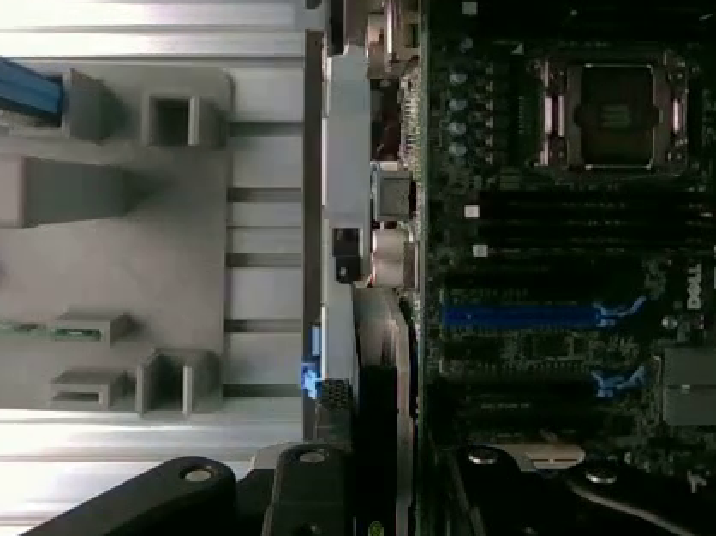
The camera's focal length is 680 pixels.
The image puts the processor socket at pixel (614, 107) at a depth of 39.1 centimeters.
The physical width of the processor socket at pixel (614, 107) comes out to 8.5 centimeters.
